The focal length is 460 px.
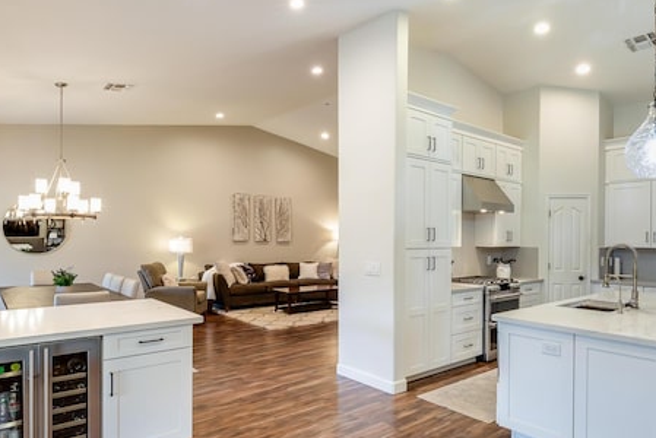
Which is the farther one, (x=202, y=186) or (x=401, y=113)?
(x=202, y=186)

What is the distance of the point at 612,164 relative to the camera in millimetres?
6244

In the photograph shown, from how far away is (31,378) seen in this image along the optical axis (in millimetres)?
2512

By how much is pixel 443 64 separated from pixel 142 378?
4.80 m

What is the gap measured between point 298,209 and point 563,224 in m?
6.34

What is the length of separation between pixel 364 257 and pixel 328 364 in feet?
4.73

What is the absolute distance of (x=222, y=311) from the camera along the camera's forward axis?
29.6 ft

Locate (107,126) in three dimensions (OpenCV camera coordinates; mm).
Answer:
(-4048, -1711, 8826)

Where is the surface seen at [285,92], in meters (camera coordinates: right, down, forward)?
(-0.61, -1.87, 6.93)

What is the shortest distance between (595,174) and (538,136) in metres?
0.97

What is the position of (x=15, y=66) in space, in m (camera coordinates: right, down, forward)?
(-3.24, -1.59, 5.05)

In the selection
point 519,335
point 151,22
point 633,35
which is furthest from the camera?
point 633,35

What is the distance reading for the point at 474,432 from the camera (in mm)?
3302

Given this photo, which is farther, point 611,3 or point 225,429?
point 611,3

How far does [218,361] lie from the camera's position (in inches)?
211

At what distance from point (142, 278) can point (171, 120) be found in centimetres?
292

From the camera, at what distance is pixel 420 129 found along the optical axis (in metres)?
4.58

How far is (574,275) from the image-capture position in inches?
239

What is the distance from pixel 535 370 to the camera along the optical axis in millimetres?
2998

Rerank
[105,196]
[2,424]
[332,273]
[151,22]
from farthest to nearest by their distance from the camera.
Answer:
[332,273], [105,196], [151,22], [2,424]

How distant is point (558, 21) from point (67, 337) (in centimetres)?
517

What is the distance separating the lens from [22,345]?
97.7 inches

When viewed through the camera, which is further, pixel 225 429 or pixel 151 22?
pixel 151 22
